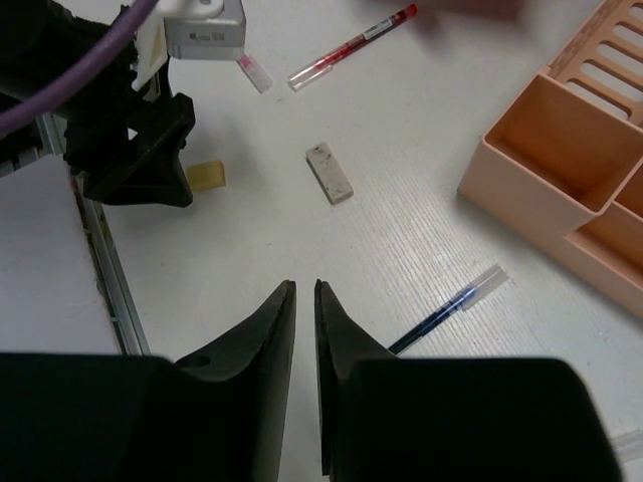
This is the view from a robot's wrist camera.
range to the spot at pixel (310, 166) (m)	0.36
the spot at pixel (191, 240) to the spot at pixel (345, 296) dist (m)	0.15
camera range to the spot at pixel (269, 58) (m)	0.40
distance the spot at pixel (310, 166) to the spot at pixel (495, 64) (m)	0.19
